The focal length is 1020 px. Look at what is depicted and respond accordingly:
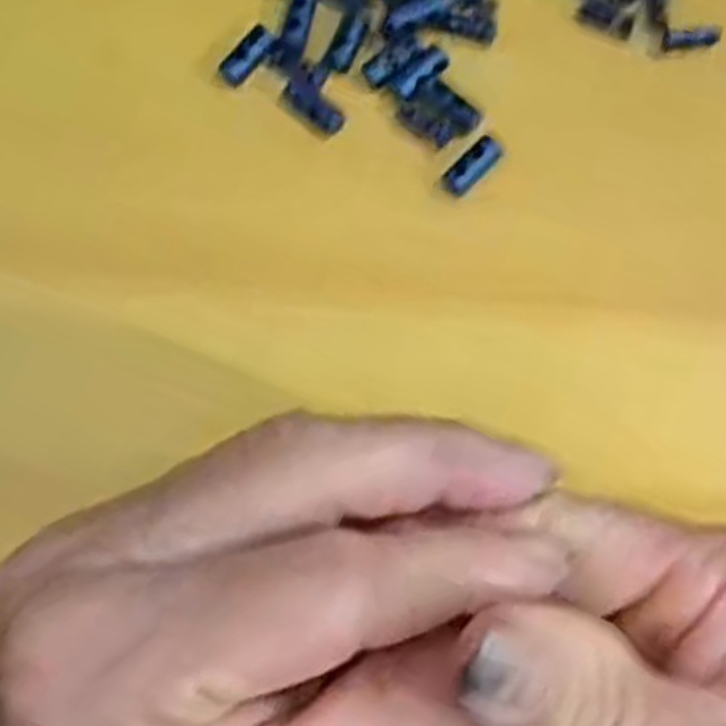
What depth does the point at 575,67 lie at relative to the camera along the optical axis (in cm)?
28.4

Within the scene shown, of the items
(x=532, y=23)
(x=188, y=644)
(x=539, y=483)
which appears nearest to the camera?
(x=188, y=644)

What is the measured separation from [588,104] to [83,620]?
19.4 cm

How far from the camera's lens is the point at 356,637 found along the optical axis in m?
0.169

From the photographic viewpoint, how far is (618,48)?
0.285 metres

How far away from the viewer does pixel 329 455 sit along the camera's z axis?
0.179m

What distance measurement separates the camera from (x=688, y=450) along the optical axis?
0.263 metres

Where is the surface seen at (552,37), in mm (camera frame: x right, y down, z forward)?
(54, -93, 285)

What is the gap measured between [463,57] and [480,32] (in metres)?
0.010

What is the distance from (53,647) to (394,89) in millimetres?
180

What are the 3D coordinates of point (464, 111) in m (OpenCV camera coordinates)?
(0.029, -0.070, 0.282)

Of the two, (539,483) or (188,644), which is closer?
(188,644)

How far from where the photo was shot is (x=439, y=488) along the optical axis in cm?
18.5

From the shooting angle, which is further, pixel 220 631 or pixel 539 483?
pixel 539 483

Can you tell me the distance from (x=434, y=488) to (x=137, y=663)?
5.7 centimetres

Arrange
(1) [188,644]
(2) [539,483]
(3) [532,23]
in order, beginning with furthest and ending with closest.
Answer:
(3) [532,23], (2) [539,483], (1) [188,644]

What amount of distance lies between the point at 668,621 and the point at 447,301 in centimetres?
11.9

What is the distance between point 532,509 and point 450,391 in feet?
0.280

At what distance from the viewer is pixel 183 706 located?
0.529 feet

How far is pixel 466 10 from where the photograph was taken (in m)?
0.289

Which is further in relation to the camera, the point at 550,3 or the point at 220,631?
the point at 550,3

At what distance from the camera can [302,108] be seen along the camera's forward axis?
289 mm

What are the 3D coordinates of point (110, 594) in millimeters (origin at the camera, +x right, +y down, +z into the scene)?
(-39, 36, 168)
